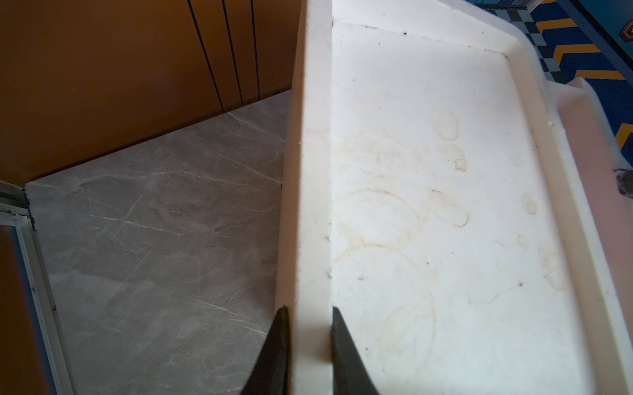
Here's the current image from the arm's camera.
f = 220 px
Prompt: closer to camera: the spot at (230, 179) or the spot at (482, 107)?
A) the spot at (230, 179)
B) the spot at (482, 107)
Response: B) the spot at (482, 107)

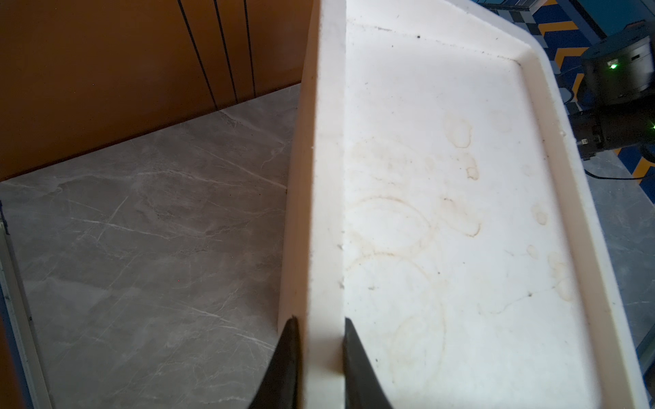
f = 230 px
Prompt: closer to camera: the spot at (171, 246) or the spot at (535, 285)?
A) the spot at (171, 246)
B) the spot at (535, 285)
Response: B) the spot at (535, 285)

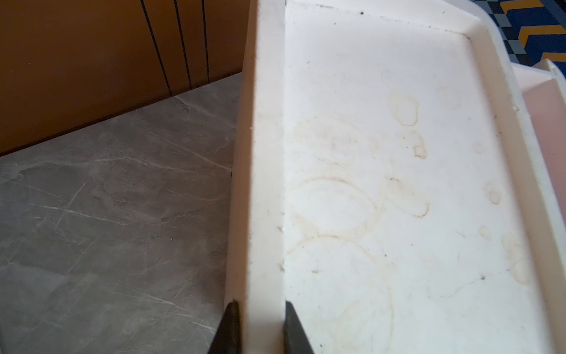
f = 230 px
Prompt: closer to camera: the spot at (54, 118) or the spot at (325, 184)?
A) the spot at (325, 184)
B) the spot at (54, 118)
Response: A) the spot at (325, 184)

